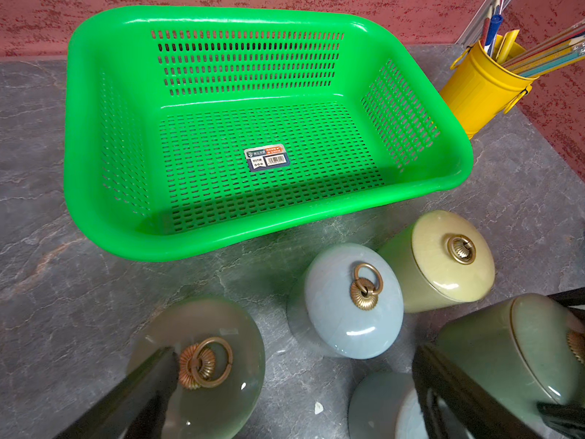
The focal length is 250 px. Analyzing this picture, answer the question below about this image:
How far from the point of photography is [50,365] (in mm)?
202

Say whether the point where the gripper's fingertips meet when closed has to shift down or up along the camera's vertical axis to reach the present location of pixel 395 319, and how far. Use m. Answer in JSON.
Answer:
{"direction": "down", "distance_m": 0.019}

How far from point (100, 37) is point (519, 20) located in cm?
78.1

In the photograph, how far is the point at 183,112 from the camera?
12.99 inches

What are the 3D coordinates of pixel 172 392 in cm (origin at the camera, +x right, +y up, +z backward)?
(-4.5, -6.1, -9.3)

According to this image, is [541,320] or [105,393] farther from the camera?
[105,393]

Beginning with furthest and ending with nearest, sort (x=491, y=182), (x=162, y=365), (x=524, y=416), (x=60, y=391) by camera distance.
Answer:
(x=491, y=182) > (x=60, y=391) > (x=524, y=416) > (x=162, y=365)

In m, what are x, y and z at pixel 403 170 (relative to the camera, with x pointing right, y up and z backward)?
(0.153, 0.063, -0.338)

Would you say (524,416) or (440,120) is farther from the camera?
(440,120)

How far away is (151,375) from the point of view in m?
0.08

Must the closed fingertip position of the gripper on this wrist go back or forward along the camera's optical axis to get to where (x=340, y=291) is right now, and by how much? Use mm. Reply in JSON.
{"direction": "forward", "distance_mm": 82}

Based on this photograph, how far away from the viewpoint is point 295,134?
1.157ft

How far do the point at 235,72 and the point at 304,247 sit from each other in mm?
235

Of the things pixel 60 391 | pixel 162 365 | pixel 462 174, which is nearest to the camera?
pixel 162 365

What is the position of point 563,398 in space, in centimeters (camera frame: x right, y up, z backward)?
(17.0, -10.5, -15.3)

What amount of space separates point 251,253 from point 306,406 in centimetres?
14.4

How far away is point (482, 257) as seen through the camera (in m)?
0.21

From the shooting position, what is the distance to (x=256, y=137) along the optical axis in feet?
1.10

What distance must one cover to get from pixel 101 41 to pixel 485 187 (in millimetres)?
529

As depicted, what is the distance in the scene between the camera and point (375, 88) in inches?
14.28

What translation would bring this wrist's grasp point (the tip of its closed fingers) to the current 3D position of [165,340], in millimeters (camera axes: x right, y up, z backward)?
(-76, -17, -52)

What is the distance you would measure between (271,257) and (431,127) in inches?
9.52

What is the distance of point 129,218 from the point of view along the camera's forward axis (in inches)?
8.12

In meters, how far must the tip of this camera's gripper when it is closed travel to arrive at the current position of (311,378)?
0.17

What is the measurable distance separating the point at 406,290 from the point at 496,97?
1.041 feet

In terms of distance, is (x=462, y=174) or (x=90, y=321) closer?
(x=90, y=321)

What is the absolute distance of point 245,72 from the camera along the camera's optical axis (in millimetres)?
333
